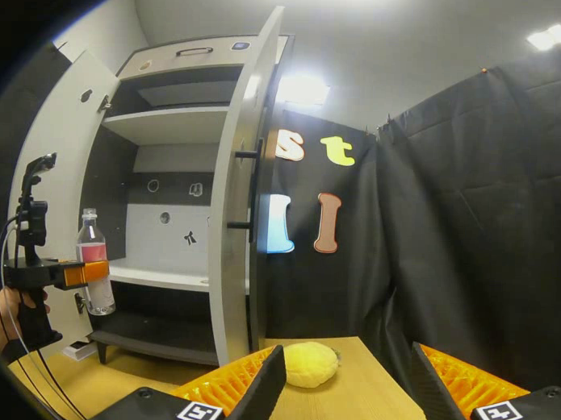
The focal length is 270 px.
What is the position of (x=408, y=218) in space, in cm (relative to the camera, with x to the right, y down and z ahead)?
(56.3, 3.6, 102.6)

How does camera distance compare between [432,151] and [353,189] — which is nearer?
[432,151]

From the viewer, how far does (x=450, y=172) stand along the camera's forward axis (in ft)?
2.741

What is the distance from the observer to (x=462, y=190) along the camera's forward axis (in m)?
0.767

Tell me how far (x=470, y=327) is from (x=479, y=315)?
6.8 cm

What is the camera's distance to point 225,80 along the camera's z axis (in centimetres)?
69.7

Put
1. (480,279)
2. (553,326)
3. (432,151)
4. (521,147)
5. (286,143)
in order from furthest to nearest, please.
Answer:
(286,143) → (432,151) → (480,279) → (521,147) → (553,326)

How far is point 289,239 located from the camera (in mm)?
1028

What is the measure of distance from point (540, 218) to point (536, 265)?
16.6 centimetres

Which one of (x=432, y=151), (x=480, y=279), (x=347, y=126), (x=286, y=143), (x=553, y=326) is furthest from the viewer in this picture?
(x=347, y=126)

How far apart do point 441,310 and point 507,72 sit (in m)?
1.133

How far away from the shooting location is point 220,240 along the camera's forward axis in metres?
0.281

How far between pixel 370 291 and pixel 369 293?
1.4cm

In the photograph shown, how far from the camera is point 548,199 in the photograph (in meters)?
0.424

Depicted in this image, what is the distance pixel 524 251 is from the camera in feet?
1.599

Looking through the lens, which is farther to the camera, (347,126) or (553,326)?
(347,126)

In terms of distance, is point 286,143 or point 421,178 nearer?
point 421,178

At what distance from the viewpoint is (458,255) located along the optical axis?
0.747m

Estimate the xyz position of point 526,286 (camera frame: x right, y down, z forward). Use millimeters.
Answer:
(707, 239, 452)

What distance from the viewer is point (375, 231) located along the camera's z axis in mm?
1158

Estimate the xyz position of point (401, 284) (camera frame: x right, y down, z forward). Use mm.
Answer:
(520, 371, 976)

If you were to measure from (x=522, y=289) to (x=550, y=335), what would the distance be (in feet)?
0.660

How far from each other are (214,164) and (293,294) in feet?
2.156
